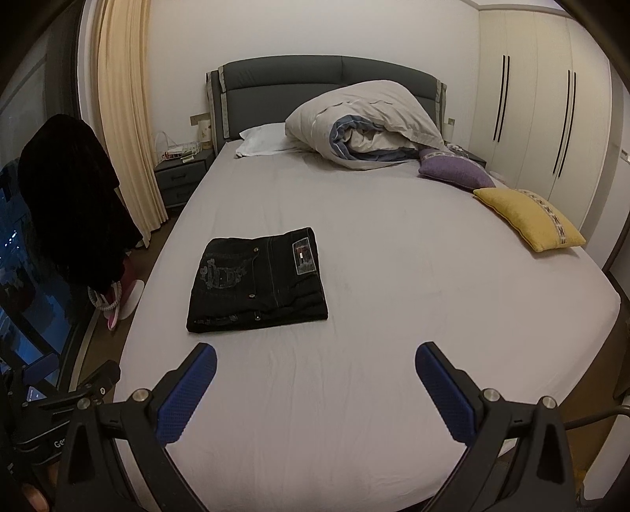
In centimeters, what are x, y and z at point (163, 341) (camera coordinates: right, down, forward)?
(-31.9, 14.9, 42.6)

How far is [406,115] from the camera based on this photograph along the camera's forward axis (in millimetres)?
1015

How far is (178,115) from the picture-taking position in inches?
56.51

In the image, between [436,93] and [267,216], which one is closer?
[267,216]

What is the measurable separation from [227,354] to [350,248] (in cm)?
39.1

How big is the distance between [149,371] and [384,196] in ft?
2.89

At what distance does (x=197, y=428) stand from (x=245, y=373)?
138mm

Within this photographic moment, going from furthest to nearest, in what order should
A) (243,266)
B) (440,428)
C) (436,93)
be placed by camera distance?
(436,93) > (243,266) > (440,428)

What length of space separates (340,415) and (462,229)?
673mm

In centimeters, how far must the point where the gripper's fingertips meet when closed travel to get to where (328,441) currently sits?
28.1

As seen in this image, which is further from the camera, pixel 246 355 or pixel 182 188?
pixel 182 188

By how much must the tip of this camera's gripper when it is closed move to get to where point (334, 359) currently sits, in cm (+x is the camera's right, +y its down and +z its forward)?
(3.3, 11.9, 27.8)

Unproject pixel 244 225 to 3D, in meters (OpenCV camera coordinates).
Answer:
(-0.214, -0.137, 0.709)

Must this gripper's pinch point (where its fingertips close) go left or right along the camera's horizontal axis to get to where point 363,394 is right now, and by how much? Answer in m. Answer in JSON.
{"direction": "right", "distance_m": 0.078}

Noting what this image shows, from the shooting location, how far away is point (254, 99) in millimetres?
1425

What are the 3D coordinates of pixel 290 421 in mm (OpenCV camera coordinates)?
(-38, 236, 327)

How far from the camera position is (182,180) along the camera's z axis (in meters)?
1.55

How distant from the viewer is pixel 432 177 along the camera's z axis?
973 mm

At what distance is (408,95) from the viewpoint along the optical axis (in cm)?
108.8

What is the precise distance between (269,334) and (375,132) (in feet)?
3.36

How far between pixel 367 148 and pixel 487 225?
0.62 meters

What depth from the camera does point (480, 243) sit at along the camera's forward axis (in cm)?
62.6

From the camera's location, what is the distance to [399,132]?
1041 millimetres

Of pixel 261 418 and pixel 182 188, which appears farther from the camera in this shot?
pixel 182 188

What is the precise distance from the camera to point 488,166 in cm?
175.2

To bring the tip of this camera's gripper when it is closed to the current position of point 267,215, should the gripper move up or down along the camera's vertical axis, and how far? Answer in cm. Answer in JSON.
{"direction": "up", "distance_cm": 21.2}

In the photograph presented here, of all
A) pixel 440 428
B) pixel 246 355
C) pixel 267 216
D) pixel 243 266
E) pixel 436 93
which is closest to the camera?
pixel 440 428
